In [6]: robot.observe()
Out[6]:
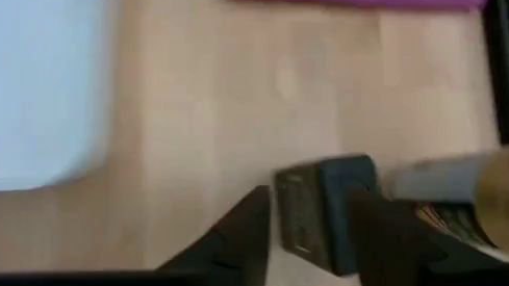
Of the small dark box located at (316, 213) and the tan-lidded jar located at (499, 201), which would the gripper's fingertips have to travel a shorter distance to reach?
small dark box

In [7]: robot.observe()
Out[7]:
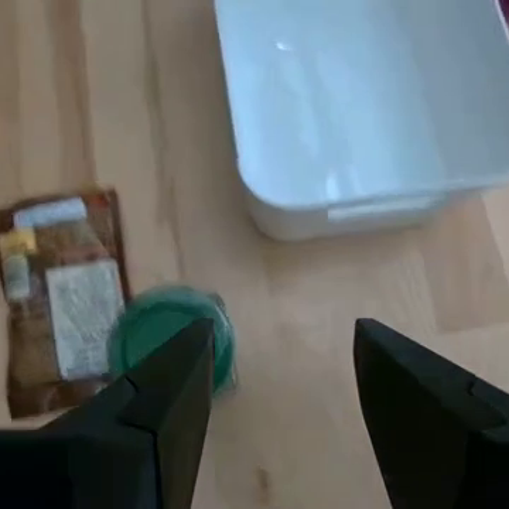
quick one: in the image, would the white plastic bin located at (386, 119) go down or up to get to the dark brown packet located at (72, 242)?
down

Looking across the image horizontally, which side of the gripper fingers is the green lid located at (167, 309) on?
left

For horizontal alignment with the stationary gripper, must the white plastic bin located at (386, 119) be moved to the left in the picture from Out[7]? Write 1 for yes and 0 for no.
1

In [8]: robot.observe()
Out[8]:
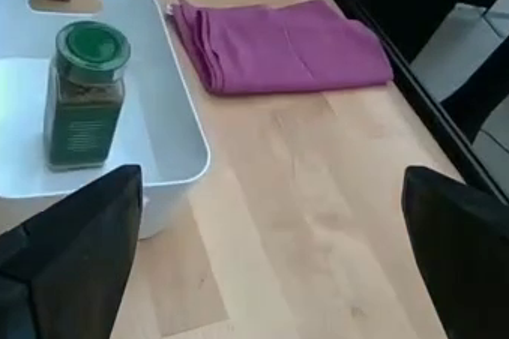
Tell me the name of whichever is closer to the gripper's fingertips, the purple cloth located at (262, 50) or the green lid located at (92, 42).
green lid

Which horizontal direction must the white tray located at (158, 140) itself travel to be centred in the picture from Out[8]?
right

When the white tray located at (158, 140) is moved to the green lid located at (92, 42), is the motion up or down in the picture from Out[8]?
up

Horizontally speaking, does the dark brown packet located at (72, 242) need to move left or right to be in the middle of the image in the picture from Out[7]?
right

